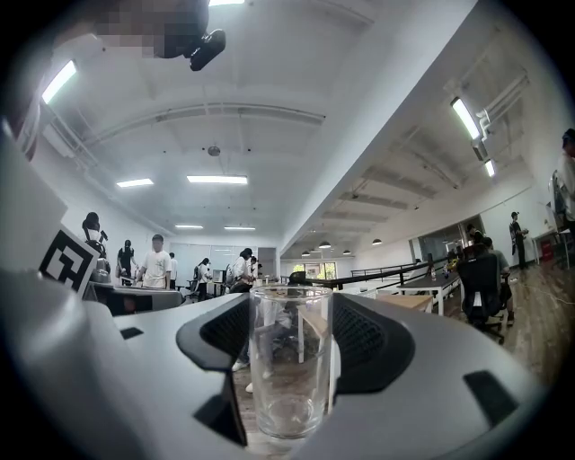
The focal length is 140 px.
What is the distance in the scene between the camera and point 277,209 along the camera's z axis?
578.2 cm

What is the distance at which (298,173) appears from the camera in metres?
3.538

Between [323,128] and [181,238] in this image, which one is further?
[181,238]

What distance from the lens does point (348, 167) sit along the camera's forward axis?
139.7 centimetres

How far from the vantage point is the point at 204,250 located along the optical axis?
5.736 m

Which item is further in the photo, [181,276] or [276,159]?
[181,276]

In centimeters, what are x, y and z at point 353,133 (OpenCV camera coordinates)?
(70.5, -105.9, 126.1)

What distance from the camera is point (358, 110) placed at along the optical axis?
1135 mm

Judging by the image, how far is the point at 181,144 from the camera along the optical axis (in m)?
2.305

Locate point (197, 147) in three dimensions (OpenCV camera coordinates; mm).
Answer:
(-2149, -1851, 2504)

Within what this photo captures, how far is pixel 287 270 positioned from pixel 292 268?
0.954ft

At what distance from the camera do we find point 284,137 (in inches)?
99.29

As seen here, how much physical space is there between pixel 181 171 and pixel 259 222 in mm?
4011

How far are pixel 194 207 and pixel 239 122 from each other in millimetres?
4601

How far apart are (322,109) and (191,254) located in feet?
23.471

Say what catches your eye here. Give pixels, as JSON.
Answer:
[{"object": "glass cup", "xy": [290, 359]}]

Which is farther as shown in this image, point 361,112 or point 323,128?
point 323,128

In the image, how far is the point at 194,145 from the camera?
2417 millimetres
